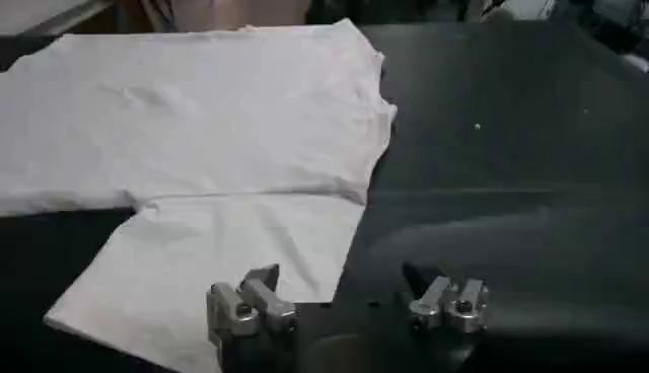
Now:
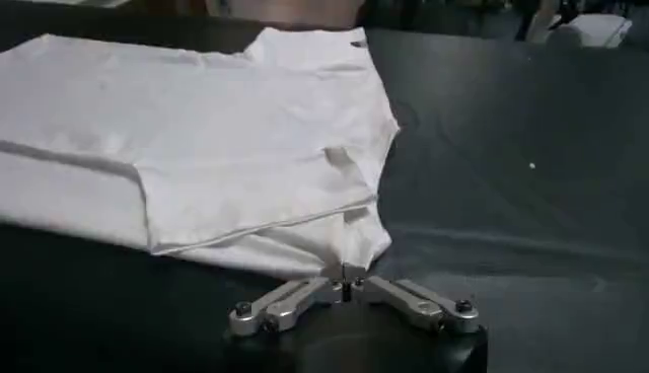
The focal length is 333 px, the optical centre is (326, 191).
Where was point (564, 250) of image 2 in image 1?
[515, 192]
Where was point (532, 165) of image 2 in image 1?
[478, 126]
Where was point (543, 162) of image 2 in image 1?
[491, 123]
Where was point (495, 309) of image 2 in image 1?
[461, 247]
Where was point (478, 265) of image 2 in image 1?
[443, 214]
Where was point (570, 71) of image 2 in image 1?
[508, 44]
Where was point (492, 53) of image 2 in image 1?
[438, 35]
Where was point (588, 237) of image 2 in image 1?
[535, 179]
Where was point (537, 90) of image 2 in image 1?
[481, 63]
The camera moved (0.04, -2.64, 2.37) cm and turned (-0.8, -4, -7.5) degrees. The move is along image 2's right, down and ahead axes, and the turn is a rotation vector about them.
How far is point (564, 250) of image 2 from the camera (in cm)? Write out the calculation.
Same point in image 1: (515, 192)
Lens distortion: small
Corrected for the turn = (515, 192) rotated by (0.8, 4, 7.5) degrees = (545, 215)
Parallax in y = 215 - 250 = -35 px
Pixels from centre = 215 - 191 = 24 px
Depth = (focal length * move down - pixels from centre * move ahead) / parallax = (333 * (-2.64) - 24 * 2.37) / (-35) = (-879.12 - 56.88) / (-35) = -936 / (-35) = 26.7 cm
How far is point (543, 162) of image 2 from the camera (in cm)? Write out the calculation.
Same point in image 1: (491, 123)
Lens distortion: small
Corrected for the turn = (491, 123) rotated by (0.8, 4, 7.5) degrees = (530, 140)
Parallax in y = 140 - 162 = -22 px
Pixels from centre = 140 - 191 = -51 px
Depth = (focal length * move down - pixels from centre * move ahead) / parallax = (333 * (-2.64) - (-51) * 2.37) / (-22) = (-879.12 - (-120.87)) / (-22) = -758.25 / (-22) = 34.5 cm
